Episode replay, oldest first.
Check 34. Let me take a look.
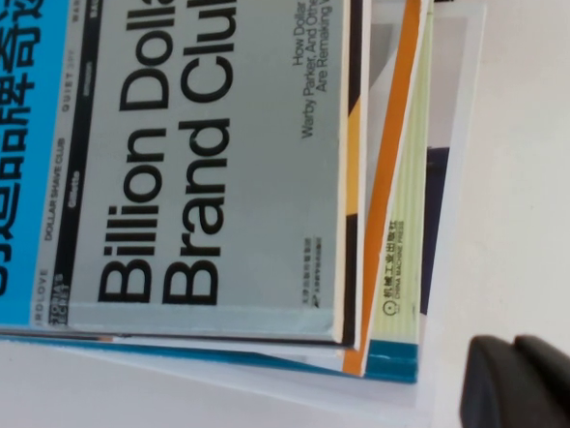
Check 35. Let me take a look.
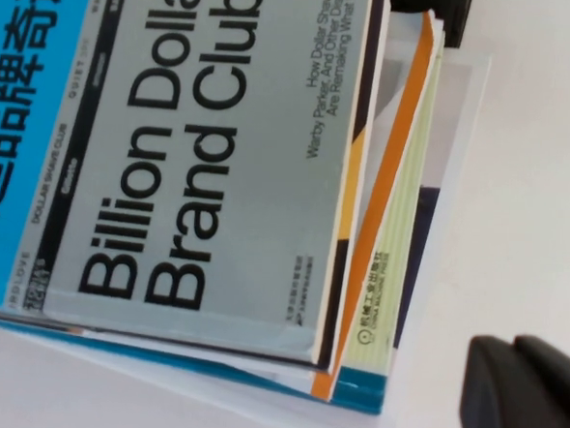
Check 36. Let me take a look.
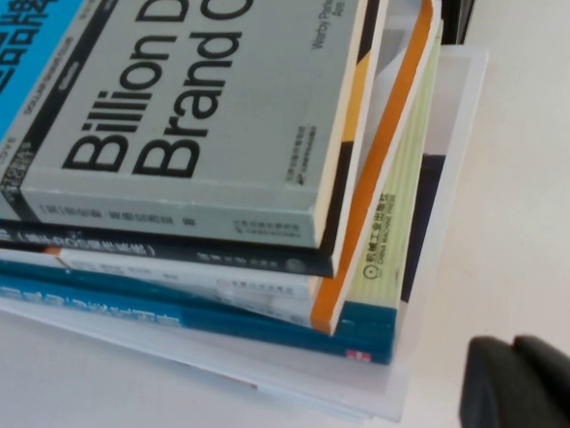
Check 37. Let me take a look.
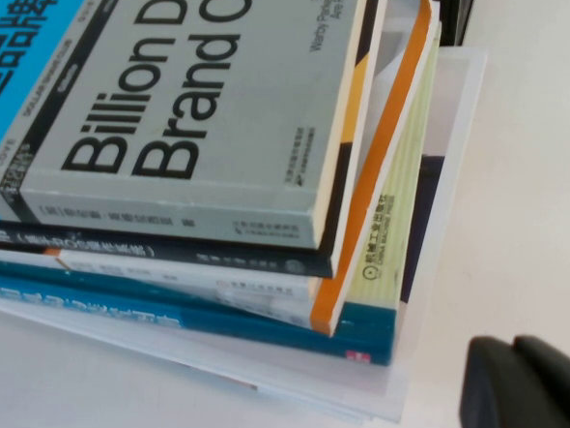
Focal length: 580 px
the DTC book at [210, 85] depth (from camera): 0.219 m
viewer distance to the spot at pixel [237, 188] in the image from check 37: 0.189 m
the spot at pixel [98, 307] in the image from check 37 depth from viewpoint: 0.255 m
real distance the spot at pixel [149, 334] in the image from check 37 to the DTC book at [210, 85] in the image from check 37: 0.112 m
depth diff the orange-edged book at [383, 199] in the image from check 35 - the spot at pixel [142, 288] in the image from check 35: 0.049 m
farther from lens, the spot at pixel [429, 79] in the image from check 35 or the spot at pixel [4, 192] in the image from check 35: the spot at pixel [429, 79] in the image from check 35
